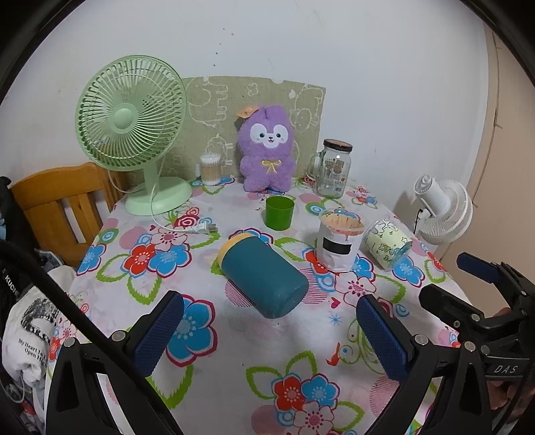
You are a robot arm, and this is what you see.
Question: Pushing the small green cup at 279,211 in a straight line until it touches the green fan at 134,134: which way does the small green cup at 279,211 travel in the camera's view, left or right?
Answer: Left.

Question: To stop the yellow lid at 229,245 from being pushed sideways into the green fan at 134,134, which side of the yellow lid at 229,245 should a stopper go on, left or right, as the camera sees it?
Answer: Left.

